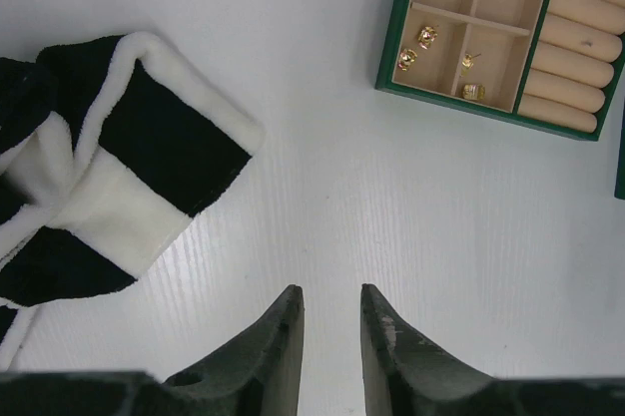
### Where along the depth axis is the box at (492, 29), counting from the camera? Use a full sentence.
The box at (492, 29) has a depth from the camera of 26.4 centimetres.

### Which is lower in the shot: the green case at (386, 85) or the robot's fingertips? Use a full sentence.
In the shot, the robot's fingertips appear lower than the green case at (386, 85).

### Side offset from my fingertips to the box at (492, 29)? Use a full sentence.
The horizontal offset in the image from the tool tip to the box at (492, 29) is 10.0 centimetres to the right.

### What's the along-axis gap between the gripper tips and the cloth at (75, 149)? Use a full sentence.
Along the tool axis, the cloth sits beyond the tool tip by 10.8 centimetres.

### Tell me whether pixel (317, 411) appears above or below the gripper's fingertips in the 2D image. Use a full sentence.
In the 2D image, pixel (317, 411) is below the gripper's fingertips.

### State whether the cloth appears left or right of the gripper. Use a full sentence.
In the photo, the cloth is found to the left of the gripper.

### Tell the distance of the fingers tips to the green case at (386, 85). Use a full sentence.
The separation between the fingertips and the green case at (386, 85) measures 16.0 centimetres.

